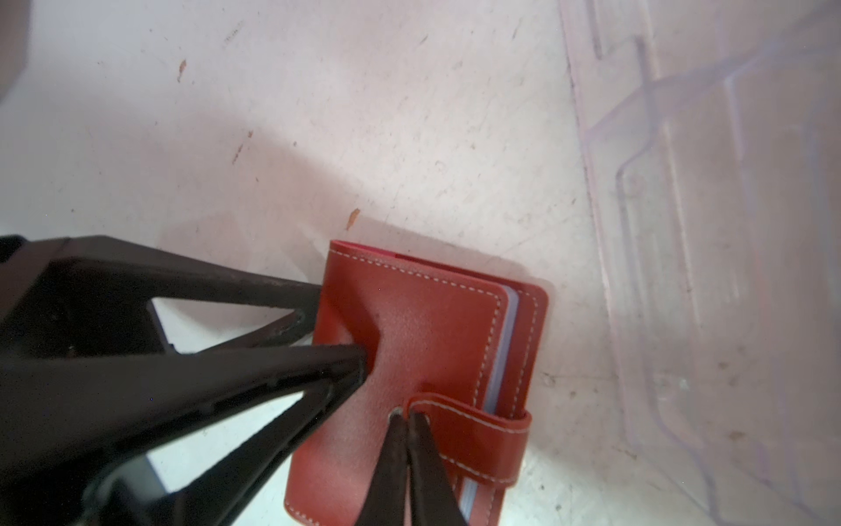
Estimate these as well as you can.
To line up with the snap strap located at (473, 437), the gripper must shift right.
